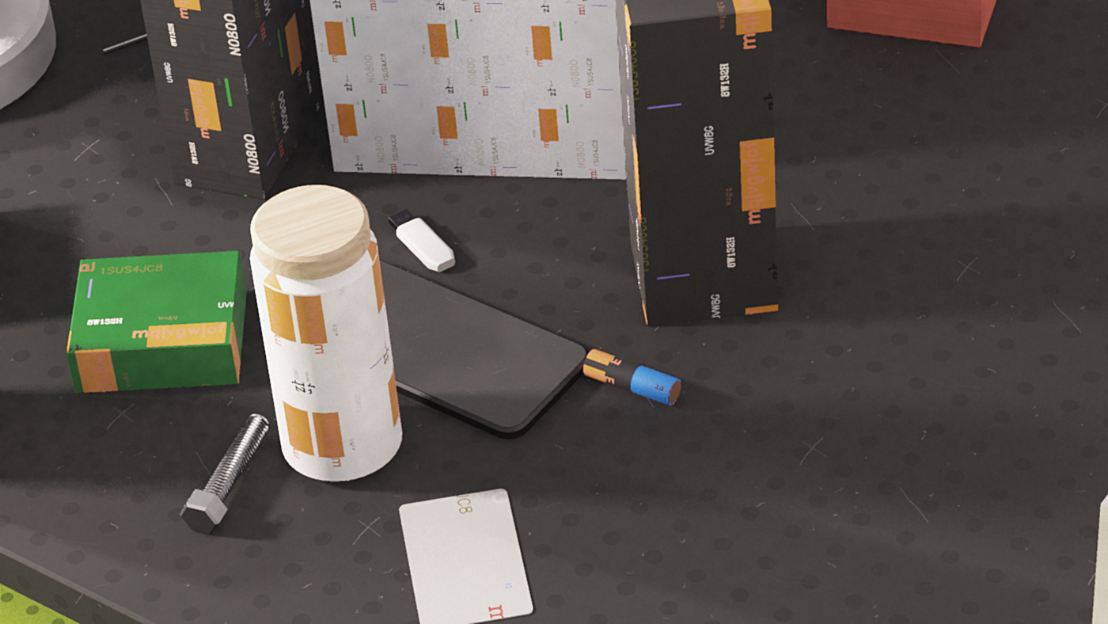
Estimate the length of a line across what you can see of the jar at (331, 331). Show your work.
True size ≈ 6.0 cm
Endpoints: (264, 343), (387, 323)
Size in the image = √((387 - 264)² + (343 - 323)²) = 125 px
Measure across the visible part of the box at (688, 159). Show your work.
True size ≈ 7.6 cm
Endpoints: (626, 163), (773, 154)
Size in the image = √((773 - 626)² + (163 - 154)²) = 147 px
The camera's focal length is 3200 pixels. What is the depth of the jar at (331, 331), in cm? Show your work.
Distance = focal length · true size / size in the image = 3200 · 6.0 / 125 = 153.6 cm
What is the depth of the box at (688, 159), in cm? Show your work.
Distance = focal length · true size / size in the image = 3200 · 7.6 / 147 = 165.4 cm
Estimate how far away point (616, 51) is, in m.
1.706
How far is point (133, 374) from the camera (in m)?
1.656
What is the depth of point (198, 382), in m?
1.660
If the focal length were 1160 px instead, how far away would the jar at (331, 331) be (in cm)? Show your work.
Distance = focal length · true size / size in the image = 1160 · 6.0 / 125 = 55.7 cm
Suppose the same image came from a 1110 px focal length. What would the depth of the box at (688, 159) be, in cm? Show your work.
Distance = focal length · true size / size in the image = 1110 · 7.6 / 147 = 57.4 cm
